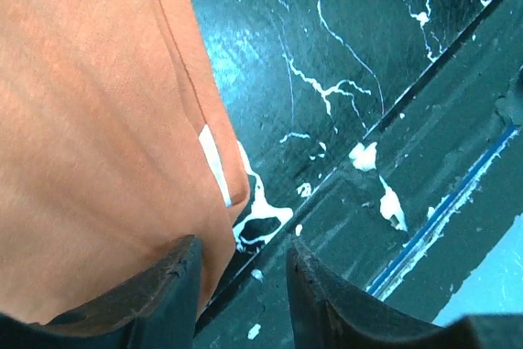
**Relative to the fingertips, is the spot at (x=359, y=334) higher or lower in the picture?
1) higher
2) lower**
2

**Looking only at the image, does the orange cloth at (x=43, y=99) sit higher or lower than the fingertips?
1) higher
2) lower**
1

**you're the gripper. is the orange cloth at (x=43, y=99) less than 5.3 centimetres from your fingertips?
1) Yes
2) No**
2

